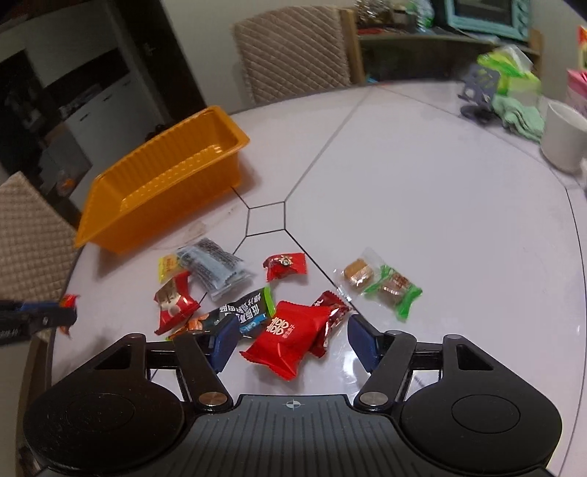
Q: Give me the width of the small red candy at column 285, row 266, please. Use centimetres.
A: 2.1 cm
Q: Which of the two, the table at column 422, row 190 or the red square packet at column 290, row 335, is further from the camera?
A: the table
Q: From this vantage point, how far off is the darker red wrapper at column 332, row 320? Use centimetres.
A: 20.8 cm
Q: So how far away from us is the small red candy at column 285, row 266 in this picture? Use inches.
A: 9.6 in
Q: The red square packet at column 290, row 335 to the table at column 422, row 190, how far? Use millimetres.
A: 223 mm
